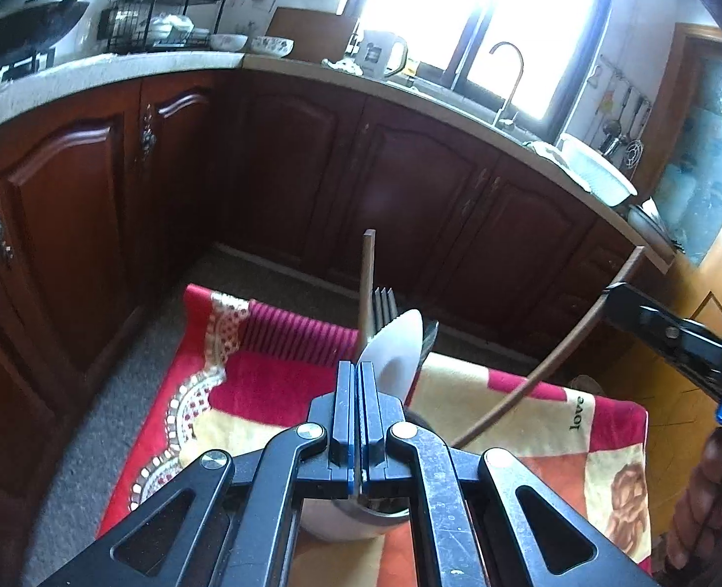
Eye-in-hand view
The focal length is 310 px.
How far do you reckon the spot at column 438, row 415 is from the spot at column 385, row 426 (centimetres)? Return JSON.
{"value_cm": 27.3}

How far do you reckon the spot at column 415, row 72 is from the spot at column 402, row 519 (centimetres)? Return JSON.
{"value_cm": 149.3}

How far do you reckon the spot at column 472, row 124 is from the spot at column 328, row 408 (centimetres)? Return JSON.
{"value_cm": 84.7}

